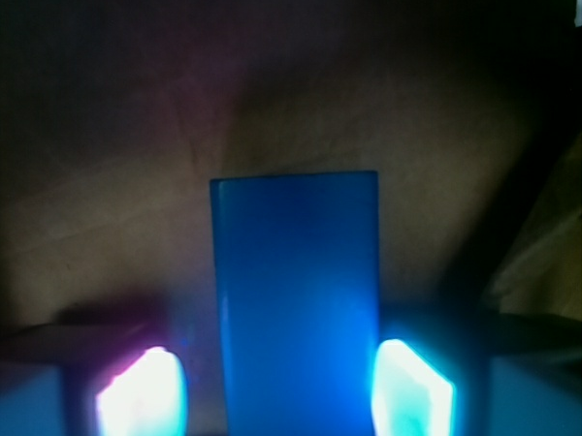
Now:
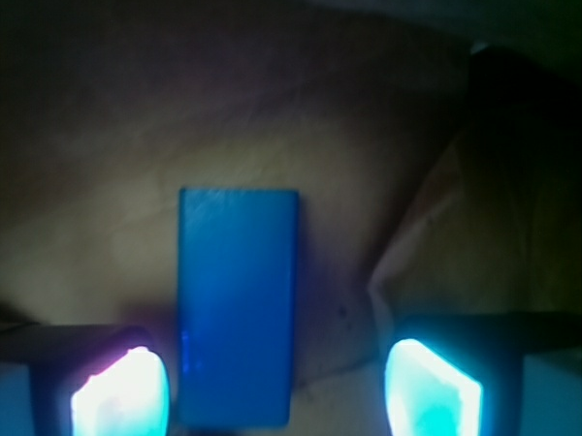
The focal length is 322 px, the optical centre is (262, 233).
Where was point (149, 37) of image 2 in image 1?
out of view
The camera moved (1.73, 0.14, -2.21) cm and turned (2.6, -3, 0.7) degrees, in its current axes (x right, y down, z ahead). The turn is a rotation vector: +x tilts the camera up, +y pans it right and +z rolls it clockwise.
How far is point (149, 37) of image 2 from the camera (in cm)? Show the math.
In image 1: out of view, so can't triangulate
Estimated depth ≈ 8.4 cm
